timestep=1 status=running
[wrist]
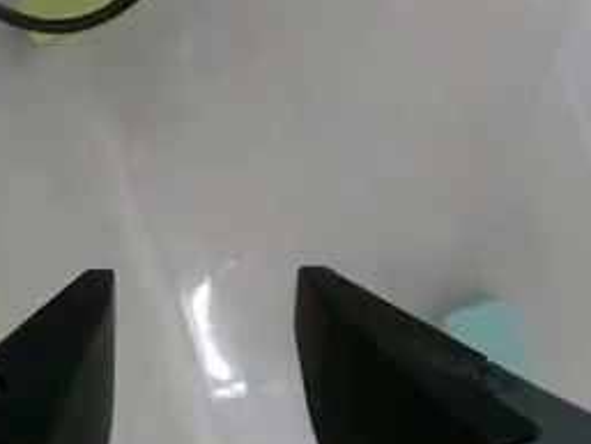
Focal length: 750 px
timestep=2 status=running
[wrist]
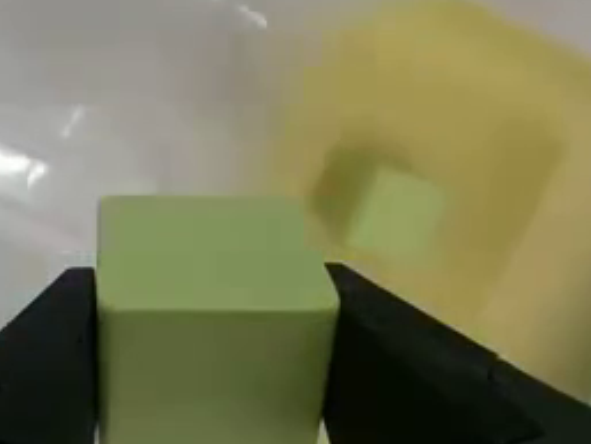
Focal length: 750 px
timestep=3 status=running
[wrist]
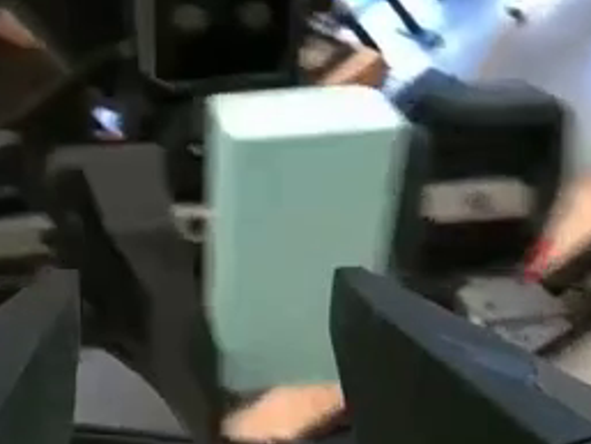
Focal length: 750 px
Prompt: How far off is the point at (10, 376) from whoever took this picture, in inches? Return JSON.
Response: {"estimate_in": 2.7}

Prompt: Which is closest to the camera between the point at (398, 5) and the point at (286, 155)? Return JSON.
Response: {"estimate": "point at (286, 155)"}

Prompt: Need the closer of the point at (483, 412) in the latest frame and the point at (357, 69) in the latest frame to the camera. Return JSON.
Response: {"estimate": "point at (483, 412) in the latest frame"}

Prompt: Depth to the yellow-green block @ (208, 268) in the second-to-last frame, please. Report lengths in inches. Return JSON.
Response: {"estimate_in": 3.9}

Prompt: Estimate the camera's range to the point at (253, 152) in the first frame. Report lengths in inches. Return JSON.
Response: {"estimate_in": 15.9}

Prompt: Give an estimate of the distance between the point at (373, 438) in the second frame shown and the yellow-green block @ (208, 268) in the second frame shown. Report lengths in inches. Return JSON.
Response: {"estimate_in": 1.1}

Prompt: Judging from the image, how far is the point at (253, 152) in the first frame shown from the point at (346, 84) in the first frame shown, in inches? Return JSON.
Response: {"estimate_in": 2.4}

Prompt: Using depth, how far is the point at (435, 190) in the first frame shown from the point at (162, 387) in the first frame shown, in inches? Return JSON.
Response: {"estimate_in": 6.9}

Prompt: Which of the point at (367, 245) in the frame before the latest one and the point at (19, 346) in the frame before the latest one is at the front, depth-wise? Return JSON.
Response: {"estimate": "point at (19, 346) in the frame before the latest one"}

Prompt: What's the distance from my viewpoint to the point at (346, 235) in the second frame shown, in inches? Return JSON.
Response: {"estimate_in": 11.0}

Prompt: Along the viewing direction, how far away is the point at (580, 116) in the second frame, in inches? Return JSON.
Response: {"estimate_in": 12.7}

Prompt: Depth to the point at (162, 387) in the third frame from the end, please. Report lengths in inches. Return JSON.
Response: {"estimate_in": 15.5}

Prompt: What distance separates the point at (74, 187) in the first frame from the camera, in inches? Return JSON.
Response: {"estimate_in": 16.0}

